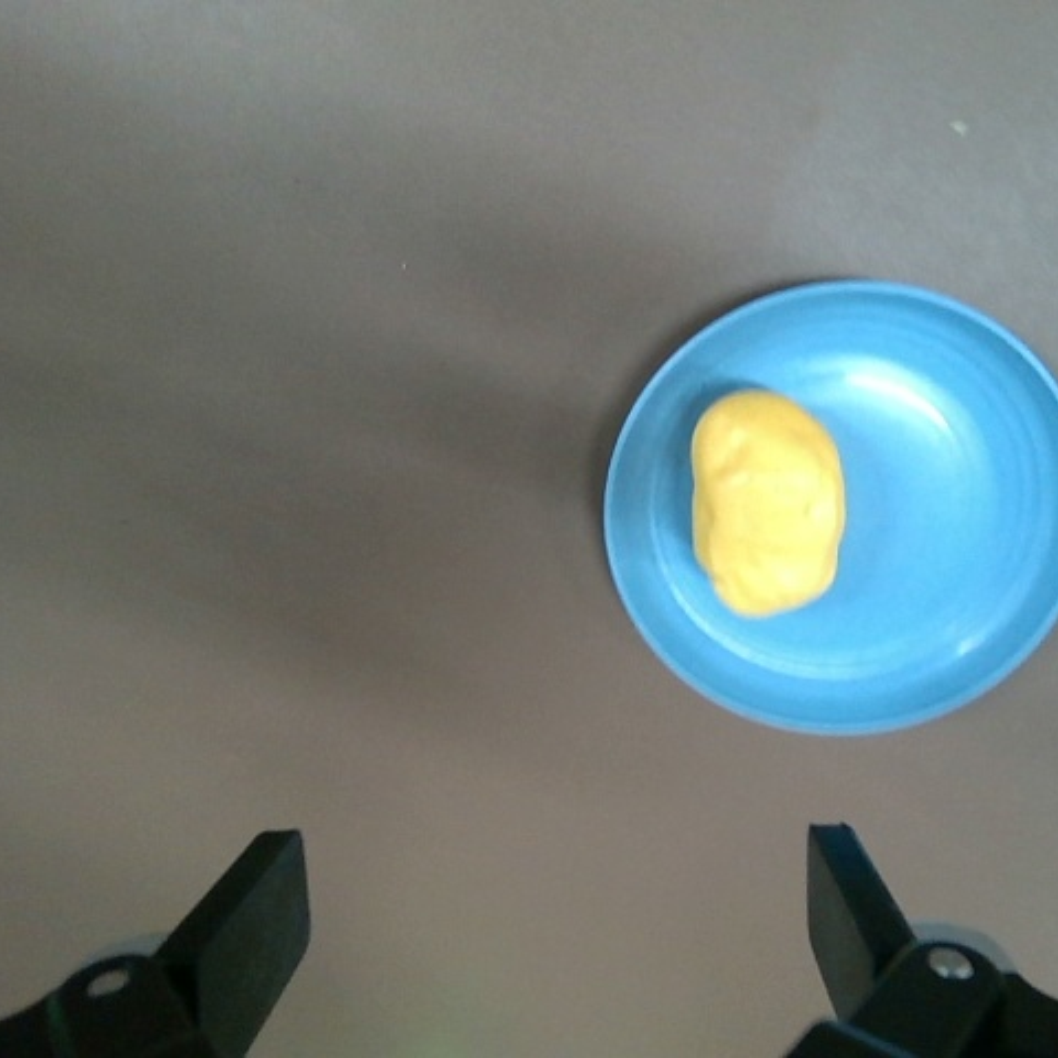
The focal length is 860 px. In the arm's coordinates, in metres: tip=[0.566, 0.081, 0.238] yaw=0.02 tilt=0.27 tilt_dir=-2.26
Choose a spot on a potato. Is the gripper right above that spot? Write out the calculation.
Potato: at (765, 501)
Spot straight below the gripper: (674, 508)
Offset right in the picture ≈ 0.038 m
Offset up in the picture ≈ 0.017 m
Picture right, in the arm's axes = (cos(yaw), sin(yaw)) = (cos(0.02), sin(0.02)) = (1.000, 0.020)
Picture up, in the arm's axes = (-sin(yaw), cos(yaw)) = (-0.020, 1.000)
Move = offset right * picture right + offset up * picture up = 0.038 * (1.000, 0.020) + 0.017 * (-0.020, 1.000) = (0.038, 0.018) m
Target = tip + move = (0.566, 0.081) + (0.038, 0.018) = (0.604, 0.099) m
Length of the move = sqrt(0.038^2 + 0.018^2) = 0.042 m
Lined up (within 0.02 m)? 0.042 >= 0.02, so no
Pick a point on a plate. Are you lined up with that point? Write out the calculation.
Plate: at (981, 505)
Spot straight below the gripper: (674, 508)
Offset right in the picture ≈ 0.129 m
Offset up in the picture ≈ 0.005 m
Picture right, in the arm's axes = (cos(yaw), sin(yaw)) = (cos(0.02), sin(0.02)) = (1.000, 0.020)
Picture up, in the arm's axes = (-sin(yaw), cos(yaw)) = (-0.020, 1.000)
Move = offset right * picture right + offset up * picture up = 0.129 * (1.000, 0.020) + 0.005 * (-0.020, 1.000) = (0.129, 0.008) m
Target = tip + move = (0.566, 0.081) + (0.129, 0.008) = (0.695, 0.089) m
Length of the move = sqrt(0.129^2 + 0.008^2) = 0.129 m
Lined up (within 0.02 m)? 0.129 >= 0.02, so no
